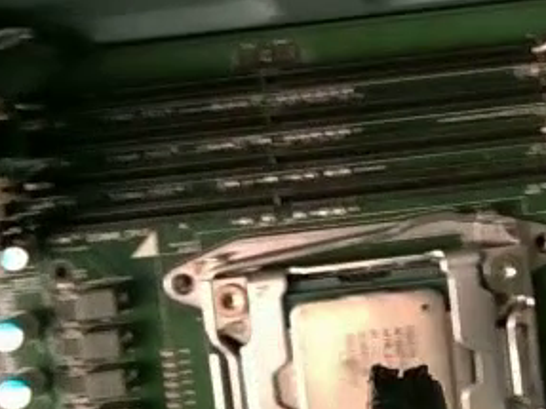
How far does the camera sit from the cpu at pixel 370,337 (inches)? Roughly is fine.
8 inches
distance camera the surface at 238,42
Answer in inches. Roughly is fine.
8 inches
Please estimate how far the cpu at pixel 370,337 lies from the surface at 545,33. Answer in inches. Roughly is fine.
4 inches
